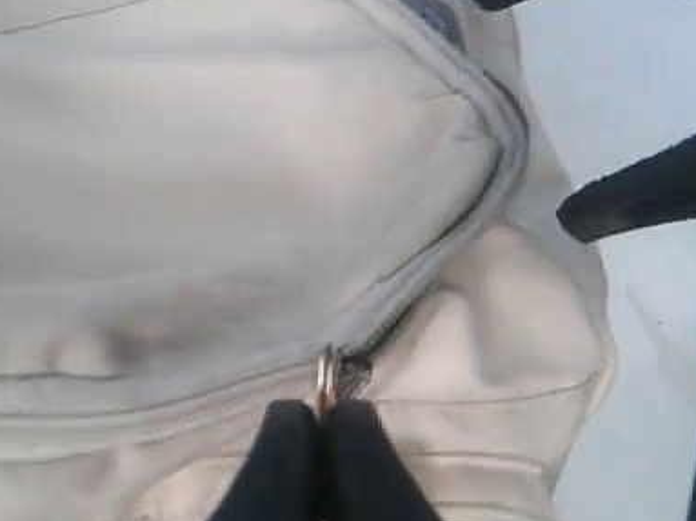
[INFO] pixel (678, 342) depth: 0.475m
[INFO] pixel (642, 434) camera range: 0.435m
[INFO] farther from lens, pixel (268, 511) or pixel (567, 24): pixel (567, 24)
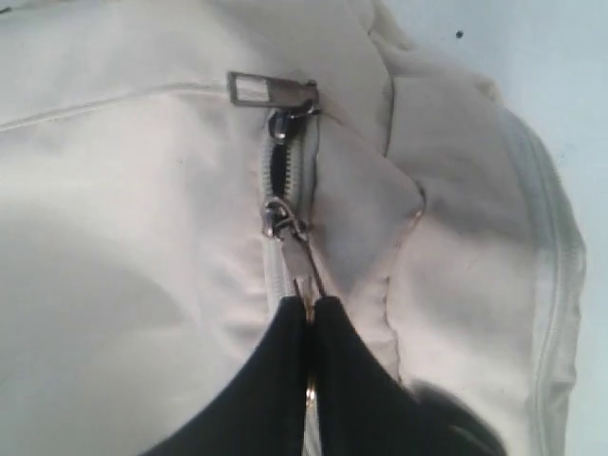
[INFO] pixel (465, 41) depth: 0.298m
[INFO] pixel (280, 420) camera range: 0.068m
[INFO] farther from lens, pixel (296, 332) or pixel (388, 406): pixel (296, 332)
